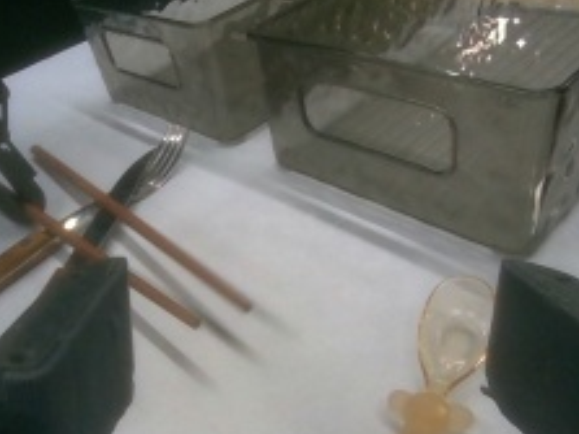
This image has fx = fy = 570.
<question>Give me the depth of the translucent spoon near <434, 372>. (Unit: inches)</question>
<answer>8.0 inches</answer>
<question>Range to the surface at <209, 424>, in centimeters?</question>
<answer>19.8 centimeters</answer>
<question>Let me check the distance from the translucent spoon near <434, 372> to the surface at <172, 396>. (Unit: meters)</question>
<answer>0.098 meters</answer>
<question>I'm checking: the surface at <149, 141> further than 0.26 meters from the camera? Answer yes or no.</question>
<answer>yes</answer>
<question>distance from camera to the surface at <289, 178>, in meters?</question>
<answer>0.315 meters</answer>
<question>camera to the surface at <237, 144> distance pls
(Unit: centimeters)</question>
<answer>35.3 centimeters</answer>
